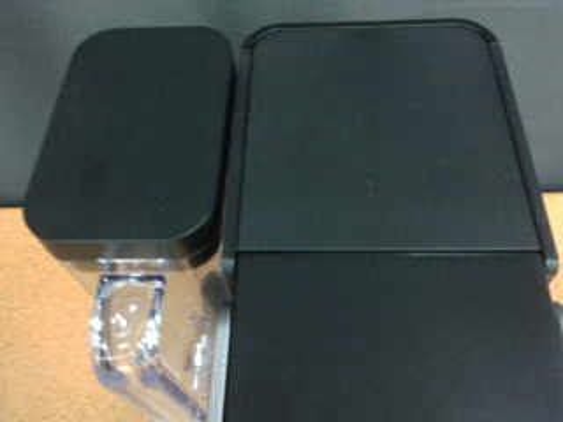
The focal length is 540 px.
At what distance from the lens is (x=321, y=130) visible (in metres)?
0.226

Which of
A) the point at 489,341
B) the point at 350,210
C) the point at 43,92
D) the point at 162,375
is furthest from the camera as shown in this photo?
the point at 43,92

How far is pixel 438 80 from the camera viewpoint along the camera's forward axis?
238 millimetres

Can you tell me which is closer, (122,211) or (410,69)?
(122,211)

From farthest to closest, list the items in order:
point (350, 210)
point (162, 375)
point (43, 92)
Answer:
1. point (43, 92)
2. point (162, 375)
3. point (350, 210)

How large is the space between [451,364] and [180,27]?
0.196m

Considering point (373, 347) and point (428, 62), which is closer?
point (373, 347)

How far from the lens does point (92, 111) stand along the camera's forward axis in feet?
0.781

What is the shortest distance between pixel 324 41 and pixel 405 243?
11.2 centimetres

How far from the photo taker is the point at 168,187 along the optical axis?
214 mm

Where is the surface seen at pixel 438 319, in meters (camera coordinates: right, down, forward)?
(0.049, 0.036, 0.180)

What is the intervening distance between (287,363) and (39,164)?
5.22 inches

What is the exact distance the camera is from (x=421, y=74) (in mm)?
240

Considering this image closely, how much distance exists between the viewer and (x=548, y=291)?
183mm

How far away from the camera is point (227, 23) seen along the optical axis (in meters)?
0.416

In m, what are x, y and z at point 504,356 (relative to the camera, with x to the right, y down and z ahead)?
(0.068, 0.046, 0.172)

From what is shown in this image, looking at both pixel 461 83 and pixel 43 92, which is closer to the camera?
pixel 461 83

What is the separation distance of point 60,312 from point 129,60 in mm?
347

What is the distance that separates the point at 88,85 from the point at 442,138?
0.158 metres

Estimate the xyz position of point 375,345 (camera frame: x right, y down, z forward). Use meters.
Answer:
(0.028, 0.044, 0.176)

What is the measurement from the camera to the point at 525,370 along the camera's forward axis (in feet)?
0.556

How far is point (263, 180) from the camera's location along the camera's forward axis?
0.702ft
